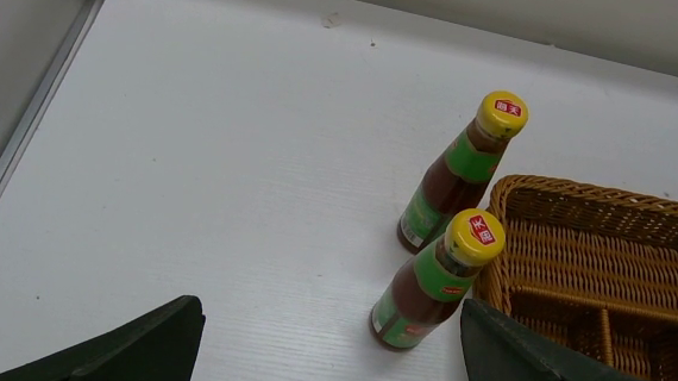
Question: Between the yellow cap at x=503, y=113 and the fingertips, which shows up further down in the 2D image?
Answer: The fingertips

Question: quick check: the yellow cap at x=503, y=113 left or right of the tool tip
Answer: Right

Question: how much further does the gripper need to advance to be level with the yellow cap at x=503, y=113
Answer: 19.0 cm

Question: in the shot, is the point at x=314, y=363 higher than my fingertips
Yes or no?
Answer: No

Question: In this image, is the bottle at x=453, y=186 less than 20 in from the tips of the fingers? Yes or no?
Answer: Yes

